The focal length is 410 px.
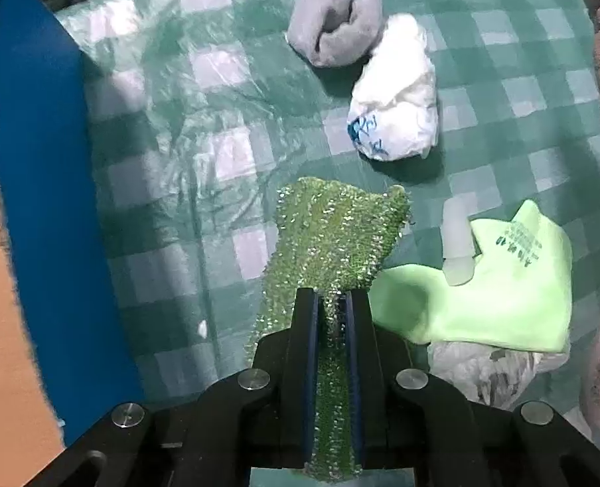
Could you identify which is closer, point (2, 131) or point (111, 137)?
point (2, 131)

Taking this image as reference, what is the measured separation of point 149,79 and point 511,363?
0.928ft

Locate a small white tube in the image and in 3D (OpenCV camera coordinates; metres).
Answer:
(459, 245), at (0.096, 0.003, 0.234)

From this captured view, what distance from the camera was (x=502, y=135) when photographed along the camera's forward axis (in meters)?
0.25

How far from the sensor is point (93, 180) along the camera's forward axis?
0.23m

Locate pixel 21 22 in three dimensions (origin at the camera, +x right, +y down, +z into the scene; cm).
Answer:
(-13.6, -9.9, 13.9)

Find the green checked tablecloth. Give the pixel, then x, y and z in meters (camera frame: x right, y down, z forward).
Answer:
(210, 118), at (-0.056, -0.076, 0.238)

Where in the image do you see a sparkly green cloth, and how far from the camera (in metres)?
(336,237), 0.141 metres

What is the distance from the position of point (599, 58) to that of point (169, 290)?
247 millimetres

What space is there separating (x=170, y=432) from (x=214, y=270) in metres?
0.17

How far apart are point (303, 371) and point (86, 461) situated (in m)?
0.05

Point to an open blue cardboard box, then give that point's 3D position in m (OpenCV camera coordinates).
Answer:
(31, 158), at (-0.119, -0.033, 0.148)

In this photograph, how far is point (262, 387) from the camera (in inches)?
3.22

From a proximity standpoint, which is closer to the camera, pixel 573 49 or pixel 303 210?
pixel 303 210

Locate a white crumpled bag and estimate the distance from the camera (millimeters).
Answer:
(396, 98), 204 millimeters

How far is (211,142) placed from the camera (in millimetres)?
238

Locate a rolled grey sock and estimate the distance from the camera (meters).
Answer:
(340,18), 0.204 meters

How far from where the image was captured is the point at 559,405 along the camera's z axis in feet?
0.82

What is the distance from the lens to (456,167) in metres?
0.25

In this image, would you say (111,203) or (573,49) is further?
(573,49)

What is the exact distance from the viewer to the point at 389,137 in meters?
0.21

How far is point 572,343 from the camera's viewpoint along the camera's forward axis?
254 millimetres

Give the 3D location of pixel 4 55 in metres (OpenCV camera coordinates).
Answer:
(-0.128, -0.074, 0.125)
